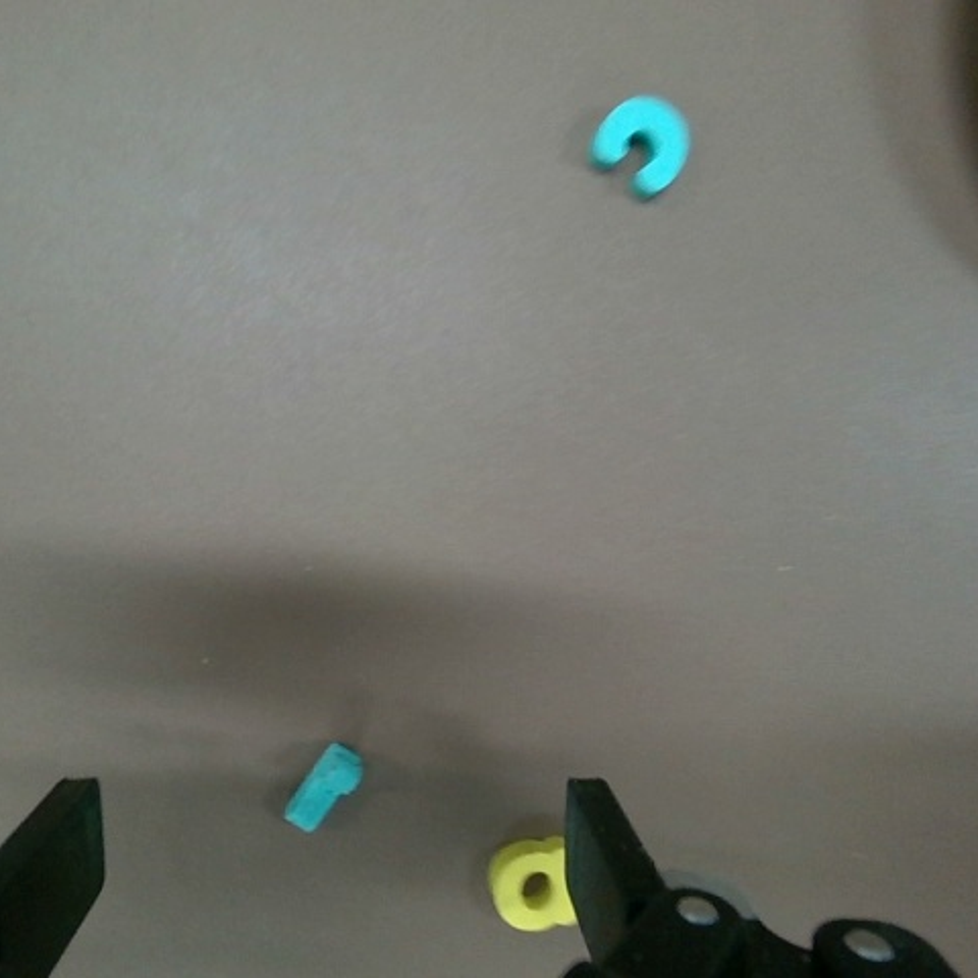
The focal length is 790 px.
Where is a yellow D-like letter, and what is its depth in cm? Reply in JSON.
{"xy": [526, 871], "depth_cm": 22.9}
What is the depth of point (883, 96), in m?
0.228
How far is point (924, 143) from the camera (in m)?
0.230
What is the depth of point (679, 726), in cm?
23.9
